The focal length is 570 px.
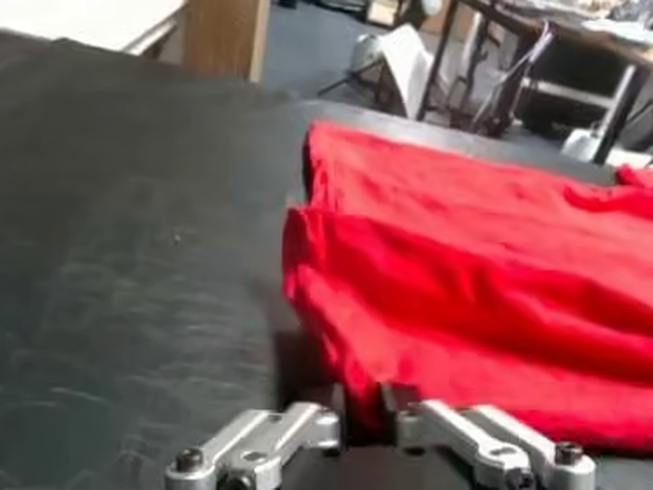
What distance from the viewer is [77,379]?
0.208 meters

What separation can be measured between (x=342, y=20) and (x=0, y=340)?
5.641 m

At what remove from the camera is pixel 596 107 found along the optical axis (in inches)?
143.98

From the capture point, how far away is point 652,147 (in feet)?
9.095

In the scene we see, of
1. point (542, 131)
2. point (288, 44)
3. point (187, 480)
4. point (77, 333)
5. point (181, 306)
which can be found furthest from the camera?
point (288, 44)

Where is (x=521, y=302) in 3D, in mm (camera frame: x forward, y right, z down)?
(266, 92, 27)

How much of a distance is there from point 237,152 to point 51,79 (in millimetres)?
169

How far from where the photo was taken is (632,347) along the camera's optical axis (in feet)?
0.873

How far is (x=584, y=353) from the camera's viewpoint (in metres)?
0.269

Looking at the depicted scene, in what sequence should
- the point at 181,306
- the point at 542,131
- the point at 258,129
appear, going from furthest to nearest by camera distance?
the point at 542,131 > the point at 258,129 > the point at 181,306

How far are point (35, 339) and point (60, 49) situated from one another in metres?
0.380

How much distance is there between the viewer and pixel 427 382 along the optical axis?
25.3 centimetres

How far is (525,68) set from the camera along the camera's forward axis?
2.045m

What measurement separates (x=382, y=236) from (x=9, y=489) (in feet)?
0.582

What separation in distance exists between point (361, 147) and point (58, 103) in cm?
22.4

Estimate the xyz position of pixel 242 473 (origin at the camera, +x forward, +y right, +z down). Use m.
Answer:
(0.154, -0.023, 0.062)

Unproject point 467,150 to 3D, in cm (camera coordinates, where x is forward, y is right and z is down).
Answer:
(53.8, 13.3, -8.8)

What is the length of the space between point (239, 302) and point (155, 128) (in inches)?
7.94

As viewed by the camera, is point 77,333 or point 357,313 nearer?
point 77,333

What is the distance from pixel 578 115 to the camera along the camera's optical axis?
3.716 m

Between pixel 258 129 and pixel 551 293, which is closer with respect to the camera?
pixel 551 293

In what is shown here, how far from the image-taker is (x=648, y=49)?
1.652 m

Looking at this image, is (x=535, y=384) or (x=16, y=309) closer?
(x=16, y=309)
